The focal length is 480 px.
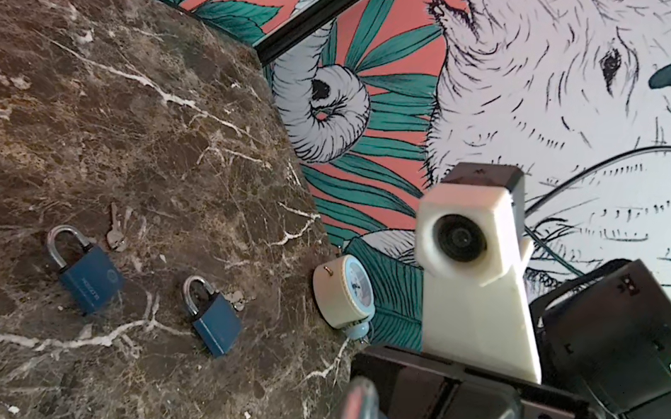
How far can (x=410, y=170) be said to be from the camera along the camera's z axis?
31.23 inches

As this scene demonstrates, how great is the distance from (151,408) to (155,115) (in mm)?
282

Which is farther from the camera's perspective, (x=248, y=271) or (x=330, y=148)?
(x=330, y=148)

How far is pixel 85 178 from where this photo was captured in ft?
1.317

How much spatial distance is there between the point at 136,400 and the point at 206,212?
0.207 m

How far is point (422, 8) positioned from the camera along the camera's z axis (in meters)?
0.780

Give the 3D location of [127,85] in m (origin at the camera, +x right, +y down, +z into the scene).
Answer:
(-0.216, -0.122, 0.492)

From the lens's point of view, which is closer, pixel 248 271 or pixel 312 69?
pixel 248 271

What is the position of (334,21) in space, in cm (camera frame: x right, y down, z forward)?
(-0.2, -32.0, 84.5)

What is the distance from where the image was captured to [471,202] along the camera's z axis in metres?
0.175

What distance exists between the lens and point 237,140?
25.29 inches

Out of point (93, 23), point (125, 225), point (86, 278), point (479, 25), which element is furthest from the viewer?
point (479, 25)

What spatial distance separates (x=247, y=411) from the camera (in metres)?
0.459

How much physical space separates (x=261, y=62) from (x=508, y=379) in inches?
30.49

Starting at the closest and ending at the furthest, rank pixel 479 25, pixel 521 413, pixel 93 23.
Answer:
pixel 521 413 < pixel 93 23 < pixel 479 25

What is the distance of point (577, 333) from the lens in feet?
0.811

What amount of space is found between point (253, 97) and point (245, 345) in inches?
15.01

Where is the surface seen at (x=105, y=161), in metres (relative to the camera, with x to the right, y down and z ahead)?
(-0.205, -0.042, 0.427)

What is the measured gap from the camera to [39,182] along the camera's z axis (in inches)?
14.30

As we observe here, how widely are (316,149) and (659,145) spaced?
0.525m

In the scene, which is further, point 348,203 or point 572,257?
point 348,203

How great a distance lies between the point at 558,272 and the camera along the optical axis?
2.311ft

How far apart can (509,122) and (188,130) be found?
1.555 ft
